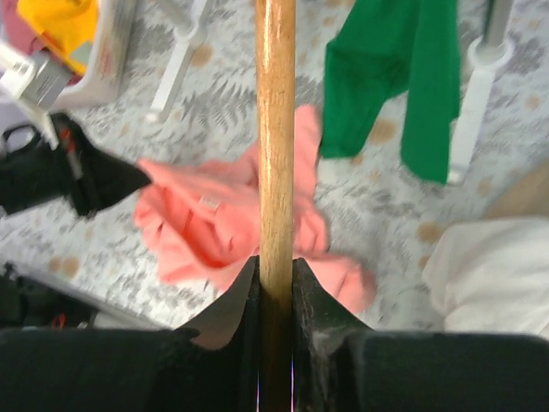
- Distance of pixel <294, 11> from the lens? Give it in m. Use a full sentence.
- Measured from the camera, pixel <294, 11> is 0.094 metres away.
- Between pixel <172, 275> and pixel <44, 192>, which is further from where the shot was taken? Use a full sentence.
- Seen from the camera, of pixel <44, 192> and pixel <172, 275> the further one is pixel <172, 275>.
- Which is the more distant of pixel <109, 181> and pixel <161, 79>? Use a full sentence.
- Comparing how far pixel <109, 181> and pixel <161, 79> are from the camera, the farther is pixel <161, 79>.
